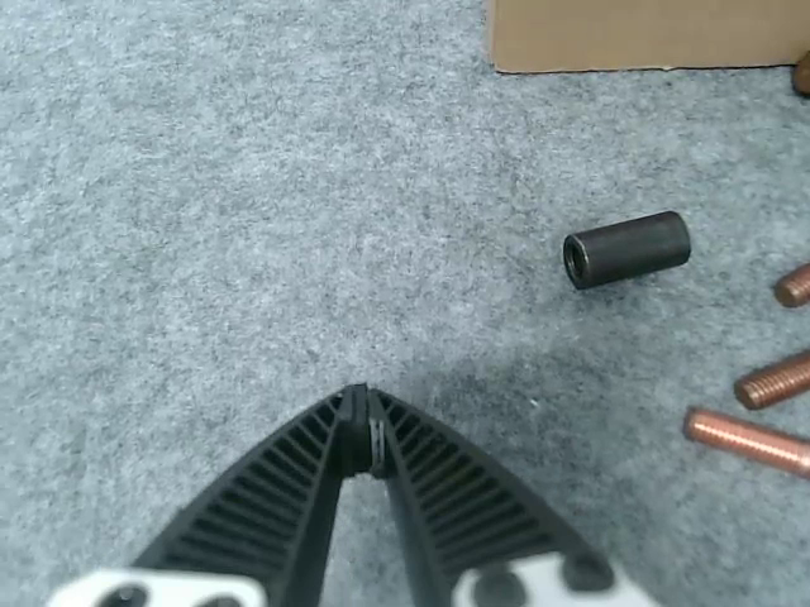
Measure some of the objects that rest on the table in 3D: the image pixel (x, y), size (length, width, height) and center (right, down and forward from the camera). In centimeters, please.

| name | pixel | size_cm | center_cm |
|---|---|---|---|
| black metal cylinder | [648, 244] | [3.5, 1.6, 1.7] | [6.9, -1.4, 18.1] |

